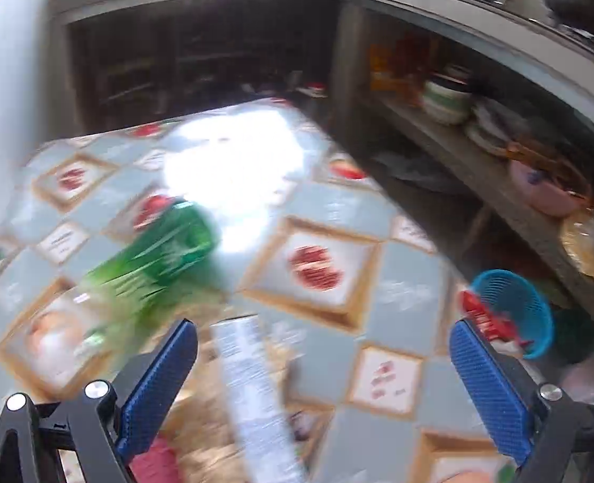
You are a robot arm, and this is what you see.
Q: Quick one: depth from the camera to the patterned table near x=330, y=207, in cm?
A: 42.7cm.
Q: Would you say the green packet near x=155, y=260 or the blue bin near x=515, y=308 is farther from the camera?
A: The blue bin.
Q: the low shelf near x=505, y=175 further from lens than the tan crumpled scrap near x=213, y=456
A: Yes.
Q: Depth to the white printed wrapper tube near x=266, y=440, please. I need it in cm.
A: 19.2cm.
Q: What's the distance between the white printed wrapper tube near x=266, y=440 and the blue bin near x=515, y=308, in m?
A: 0.798m.
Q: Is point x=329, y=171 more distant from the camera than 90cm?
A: No.
